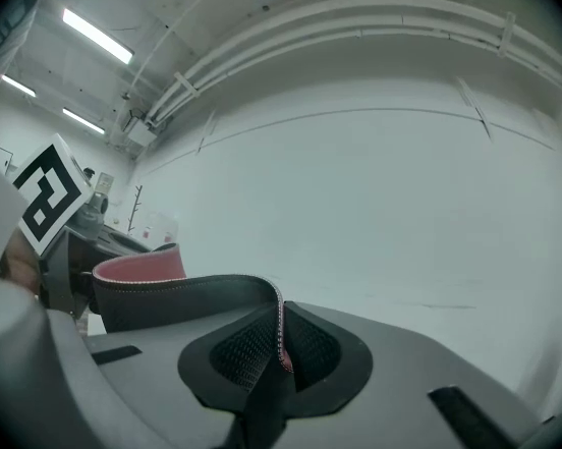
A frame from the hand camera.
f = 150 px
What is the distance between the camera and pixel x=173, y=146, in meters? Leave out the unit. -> 1.899
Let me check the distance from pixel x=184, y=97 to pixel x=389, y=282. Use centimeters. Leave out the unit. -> 266.0
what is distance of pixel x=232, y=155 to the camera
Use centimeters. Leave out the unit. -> 116.4
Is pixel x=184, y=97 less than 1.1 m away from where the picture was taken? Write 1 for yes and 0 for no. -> 0
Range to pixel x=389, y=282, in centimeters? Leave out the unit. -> 54.4
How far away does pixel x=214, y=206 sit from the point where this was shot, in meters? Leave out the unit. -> 1.109
